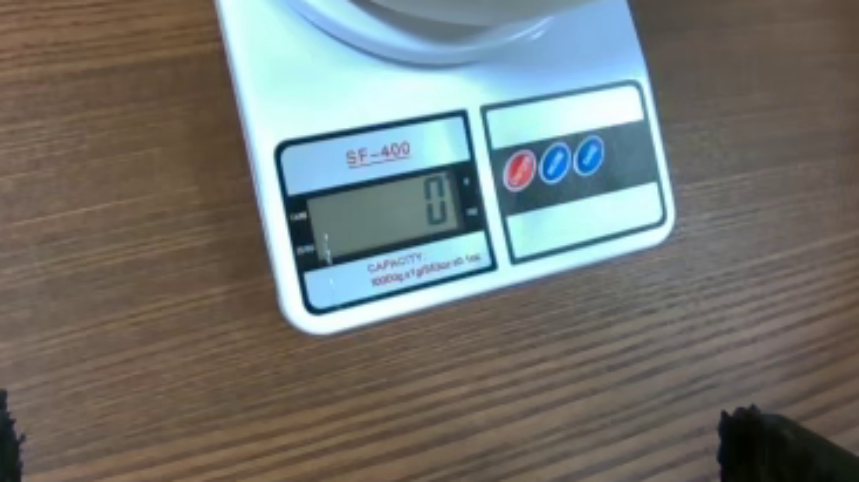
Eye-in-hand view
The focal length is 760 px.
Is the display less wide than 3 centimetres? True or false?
true

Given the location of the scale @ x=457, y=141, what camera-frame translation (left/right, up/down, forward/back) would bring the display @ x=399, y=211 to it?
right: 2.0 centimetres, then up: 2.3 centimetres, then forward: 0.9 centimetres

